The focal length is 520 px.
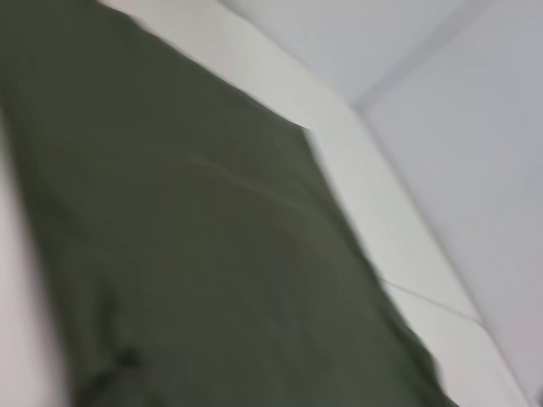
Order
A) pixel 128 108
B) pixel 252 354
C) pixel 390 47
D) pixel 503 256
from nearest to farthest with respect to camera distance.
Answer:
1. pixel 252 354
2. pixel 128 108
3. pixel 503 256
4. pixel 390 47

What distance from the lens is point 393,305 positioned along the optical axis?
26.31 inches

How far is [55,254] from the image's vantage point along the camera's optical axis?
1.026ft

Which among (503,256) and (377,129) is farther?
(377,129)

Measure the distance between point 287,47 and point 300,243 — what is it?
643mm

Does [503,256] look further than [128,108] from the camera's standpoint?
Yes

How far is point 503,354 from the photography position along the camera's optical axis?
93.0 cm

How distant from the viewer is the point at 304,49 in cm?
111.9

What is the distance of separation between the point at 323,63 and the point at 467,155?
371 millimetres

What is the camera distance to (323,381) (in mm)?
446

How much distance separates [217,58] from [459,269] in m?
0.617

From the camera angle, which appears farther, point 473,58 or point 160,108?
point 473,58

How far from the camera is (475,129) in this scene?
3.452 ft

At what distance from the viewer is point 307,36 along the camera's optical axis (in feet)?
3.592

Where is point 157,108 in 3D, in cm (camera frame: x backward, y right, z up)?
(-52.5, -11.0, 9.9)

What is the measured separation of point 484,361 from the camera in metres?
0.845

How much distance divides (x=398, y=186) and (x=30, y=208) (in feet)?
3.042

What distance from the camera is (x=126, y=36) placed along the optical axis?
0.576 meters

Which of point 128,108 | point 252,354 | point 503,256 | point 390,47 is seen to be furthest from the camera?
point 390,47

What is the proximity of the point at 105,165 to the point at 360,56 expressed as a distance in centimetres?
90.7

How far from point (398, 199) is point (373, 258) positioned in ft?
1.186

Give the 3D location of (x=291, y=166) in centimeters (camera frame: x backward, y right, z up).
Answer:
(-70.4, 3.5, 5.5)

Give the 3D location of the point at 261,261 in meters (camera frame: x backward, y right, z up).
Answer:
(-0.490, -0.004, -0.052)
